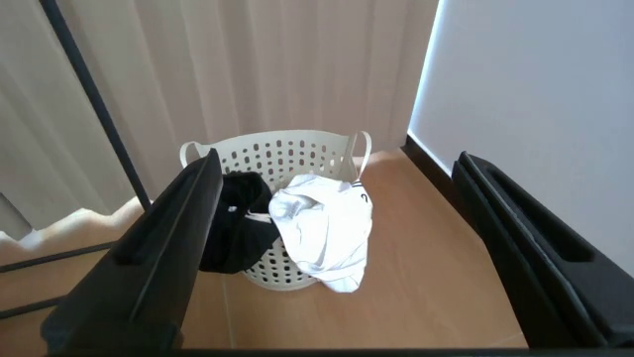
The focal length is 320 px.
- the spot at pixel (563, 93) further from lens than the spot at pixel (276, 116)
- No
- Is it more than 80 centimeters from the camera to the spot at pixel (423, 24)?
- Yes
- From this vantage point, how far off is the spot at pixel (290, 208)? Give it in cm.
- Roughly 70.6 centimeters
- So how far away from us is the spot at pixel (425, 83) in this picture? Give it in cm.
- Roughly 120.6 centimeters
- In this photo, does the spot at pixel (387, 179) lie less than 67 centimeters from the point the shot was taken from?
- No
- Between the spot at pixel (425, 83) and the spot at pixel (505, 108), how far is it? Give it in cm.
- Roughly 36.6 centimeters
